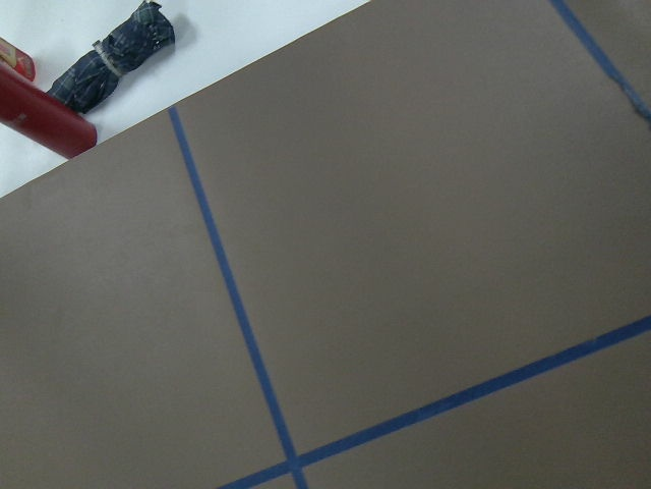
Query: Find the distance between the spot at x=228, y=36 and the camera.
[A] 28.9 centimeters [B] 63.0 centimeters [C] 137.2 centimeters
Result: [B] 63.0 centimeters
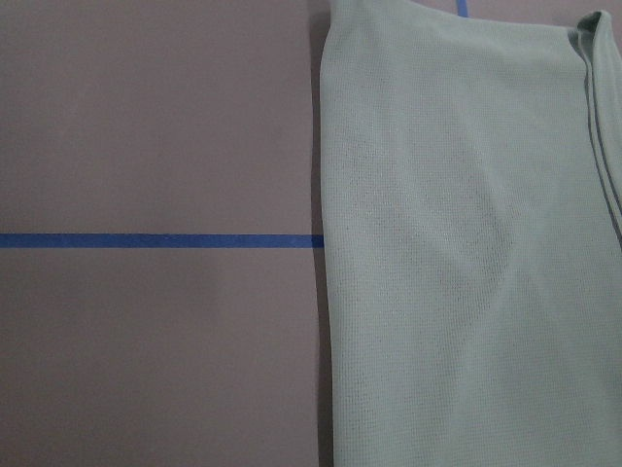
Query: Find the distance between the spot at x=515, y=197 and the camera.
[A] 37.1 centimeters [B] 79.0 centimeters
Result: [A] 37.1 centimeters
